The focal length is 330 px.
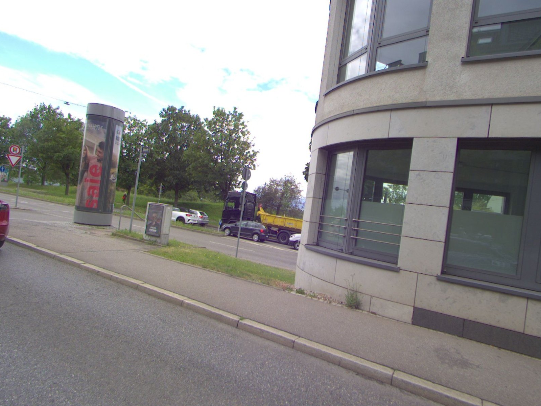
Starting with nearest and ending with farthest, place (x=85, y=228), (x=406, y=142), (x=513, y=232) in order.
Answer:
(x=513, y=232)
(x=406, y=142)
(x=85, y=228)

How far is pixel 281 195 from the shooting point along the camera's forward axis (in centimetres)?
4032

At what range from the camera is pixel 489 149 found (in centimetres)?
483

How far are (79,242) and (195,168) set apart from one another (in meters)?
25.7

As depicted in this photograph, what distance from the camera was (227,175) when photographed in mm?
33093

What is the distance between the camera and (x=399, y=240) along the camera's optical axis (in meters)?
5.41

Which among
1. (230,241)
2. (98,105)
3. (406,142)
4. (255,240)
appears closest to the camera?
(406,142)

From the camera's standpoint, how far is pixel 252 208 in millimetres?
30731

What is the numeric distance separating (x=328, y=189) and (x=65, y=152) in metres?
43.7

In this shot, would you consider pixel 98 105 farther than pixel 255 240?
No

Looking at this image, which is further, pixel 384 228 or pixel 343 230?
pixel 343 230

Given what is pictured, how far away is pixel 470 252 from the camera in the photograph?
489cm

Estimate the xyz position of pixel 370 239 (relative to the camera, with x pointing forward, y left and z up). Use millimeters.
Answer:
(5803, -1743, -606)

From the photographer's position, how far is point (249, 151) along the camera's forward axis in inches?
1283

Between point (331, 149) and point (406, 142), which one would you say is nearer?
point (406, 142)

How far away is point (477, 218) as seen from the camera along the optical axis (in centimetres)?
487

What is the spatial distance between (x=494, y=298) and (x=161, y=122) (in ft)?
134

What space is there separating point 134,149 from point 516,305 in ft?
135

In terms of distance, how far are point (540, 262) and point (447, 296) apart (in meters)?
1.24

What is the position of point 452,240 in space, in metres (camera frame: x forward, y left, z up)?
(5.03, -2.78, -0.54)

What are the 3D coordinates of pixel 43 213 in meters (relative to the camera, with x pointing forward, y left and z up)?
(21.01, 14.17, -0.65)

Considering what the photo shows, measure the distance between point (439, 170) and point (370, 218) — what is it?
1.37 m

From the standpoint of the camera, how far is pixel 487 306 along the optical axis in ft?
14.8
